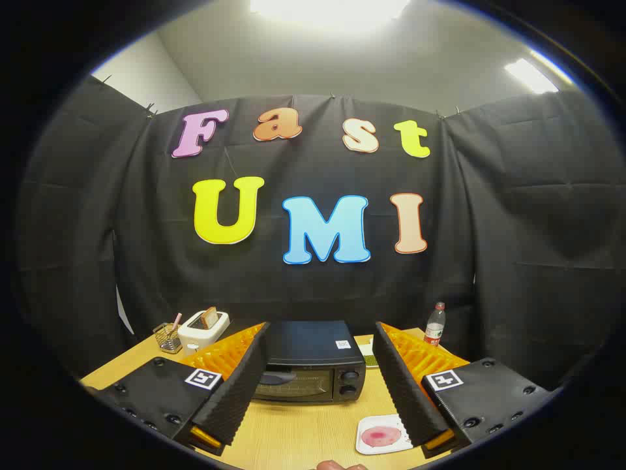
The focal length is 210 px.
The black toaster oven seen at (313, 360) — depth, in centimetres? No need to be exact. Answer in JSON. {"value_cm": 34}
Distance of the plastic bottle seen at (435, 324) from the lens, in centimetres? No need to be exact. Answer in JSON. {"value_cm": 54}
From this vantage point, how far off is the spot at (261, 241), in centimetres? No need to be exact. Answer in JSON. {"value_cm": 81}
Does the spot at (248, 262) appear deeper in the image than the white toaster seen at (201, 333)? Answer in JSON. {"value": true}
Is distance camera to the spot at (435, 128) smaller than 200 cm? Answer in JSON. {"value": true}
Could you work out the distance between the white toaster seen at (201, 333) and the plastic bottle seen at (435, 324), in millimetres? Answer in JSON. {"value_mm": 717}
